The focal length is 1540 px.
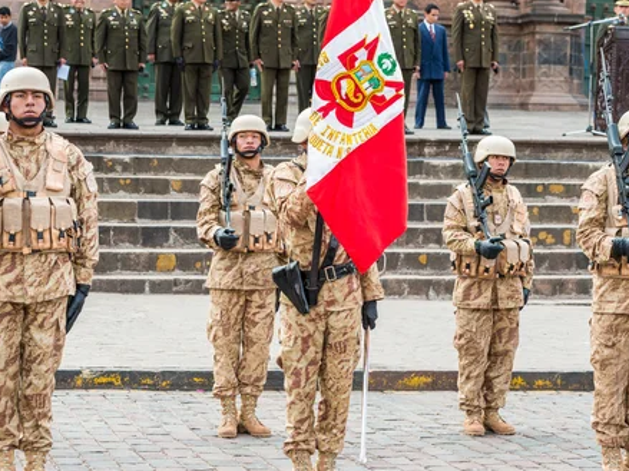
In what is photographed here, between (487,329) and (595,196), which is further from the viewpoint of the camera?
(487,329)

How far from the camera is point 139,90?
28.5 metres

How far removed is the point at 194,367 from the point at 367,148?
4.02 m

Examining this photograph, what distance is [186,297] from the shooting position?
1671 centimetres

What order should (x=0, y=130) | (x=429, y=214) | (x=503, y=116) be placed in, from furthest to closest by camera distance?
(x=503, y=116) > (x=429, y=214) > (x=0, y=130)

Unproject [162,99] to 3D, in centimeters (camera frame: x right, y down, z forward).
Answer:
(-214, -192, 2178)

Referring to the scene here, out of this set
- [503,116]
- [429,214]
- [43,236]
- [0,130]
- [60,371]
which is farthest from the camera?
[503,116]

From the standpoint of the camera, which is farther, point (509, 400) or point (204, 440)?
point (509, 400)

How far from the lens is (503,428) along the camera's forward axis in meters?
10.7

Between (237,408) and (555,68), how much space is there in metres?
19.3

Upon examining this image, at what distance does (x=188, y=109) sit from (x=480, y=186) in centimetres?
1044

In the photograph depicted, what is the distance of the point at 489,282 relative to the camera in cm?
1087

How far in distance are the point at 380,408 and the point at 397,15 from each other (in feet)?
35.3

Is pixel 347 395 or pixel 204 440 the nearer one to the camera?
pixel 347 395

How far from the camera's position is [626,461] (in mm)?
9018

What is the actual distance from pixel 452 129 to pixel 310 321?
46.6 ft

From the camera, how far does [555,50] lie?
94.5 ft

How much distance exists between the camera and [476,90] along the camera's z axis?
21.7 m

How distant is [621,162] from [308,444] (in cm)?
247

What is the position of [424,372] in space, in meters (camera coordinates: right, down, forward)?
(0.89, 1.11, 12.51)

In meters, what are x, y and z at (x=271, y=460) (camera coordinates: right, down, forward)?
(-0.27, 1.39, 9.54)

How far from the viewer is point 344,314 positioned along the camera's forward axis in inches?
337

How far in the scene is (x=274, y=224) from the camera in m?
10.8
